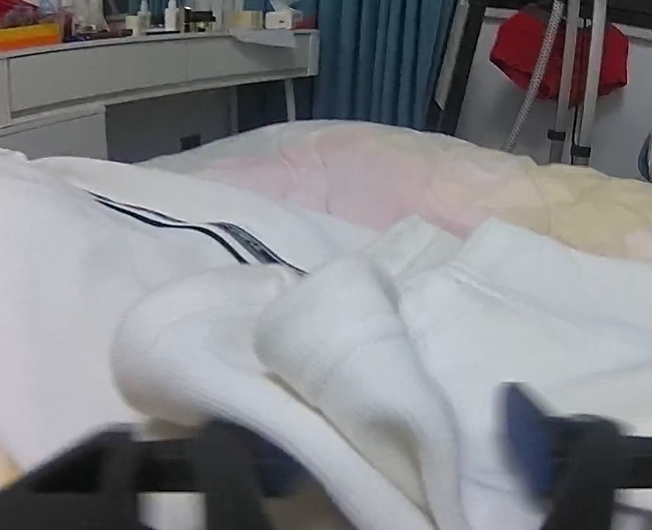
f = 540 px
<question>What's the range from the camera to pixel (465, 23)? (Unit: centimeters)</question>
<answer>118.4</answer>
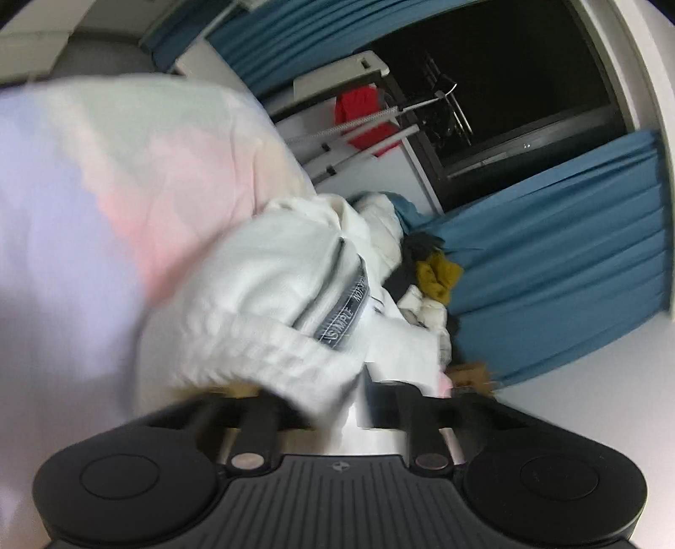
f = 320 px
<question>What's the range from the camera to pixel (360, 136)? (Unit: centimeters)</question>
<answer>143.0</answer>
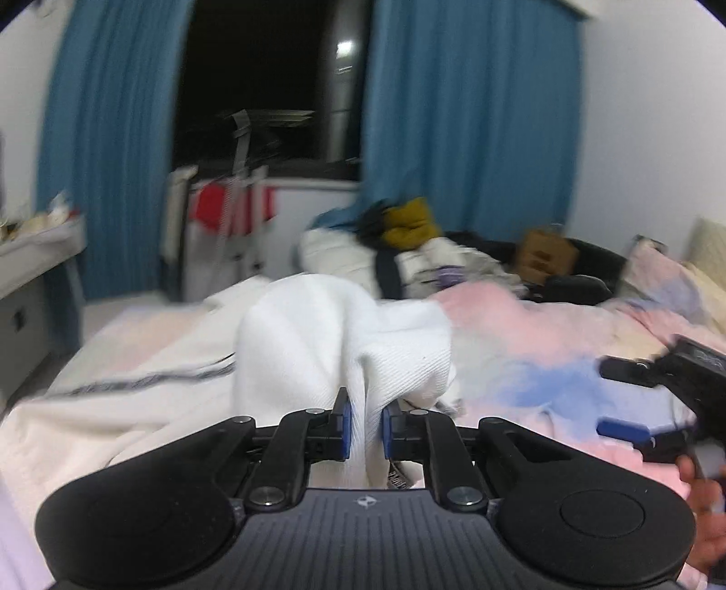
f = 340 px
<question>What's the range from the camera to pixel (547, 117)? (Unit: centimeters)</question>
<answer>177.0</answer>
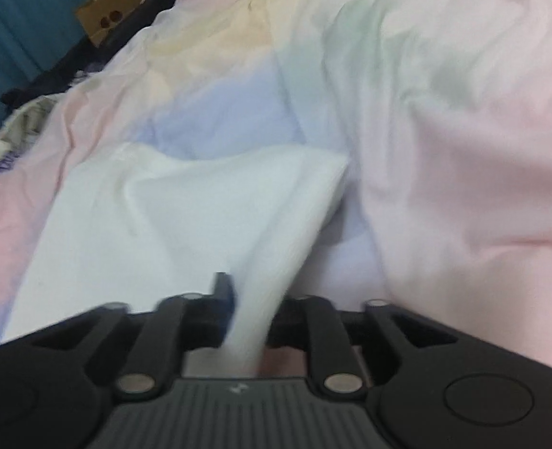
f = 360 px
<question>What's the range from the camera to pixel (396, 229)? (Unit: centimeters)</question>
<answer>16.9</answer>
